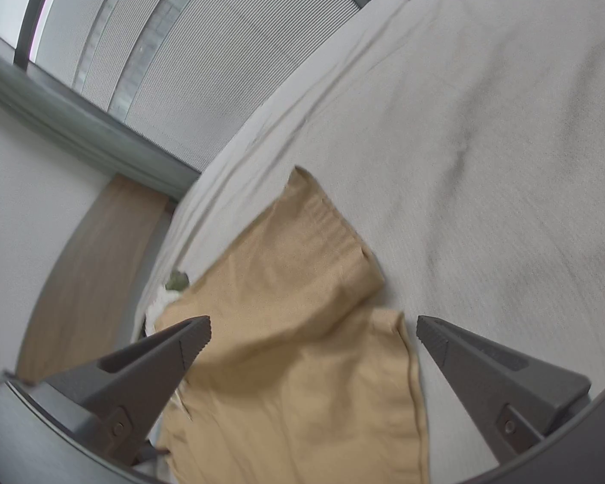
How much distance separates the camera from the spot at (421, 328)?
(A) 30 mm
(B) 52 mm
(C) 90 mm
C

The spot at (399, 193) vs the spot at (492, 164), which is nearer the lens?
(A) the spot at (492, 164)
(B) the spot at (399, 193)
A

How far does the spot at (133, 302) lie from the point of view of this shot?
(A) 3170 mm
(B) 933 mm
(C) 1720 mm
(D) 506 mm
B

Could you work out the distance between the spot at (133, 302) and the spot at (421, 328)?
(A) 1243 mm
(B) 336 mm
(C) 646 mm
A

Compare the depth of the spot at (291, 188) and the spot at (434, 212); which is closer to the camera?
(A) the spot at (291, 188)
(B) the spot at (434, 212)
B

For this image, determine the depth of the spot at (279, 183).
(A) 371 mm
(B) 215 mm
(C) 125 mm
(D) 640 mm
A

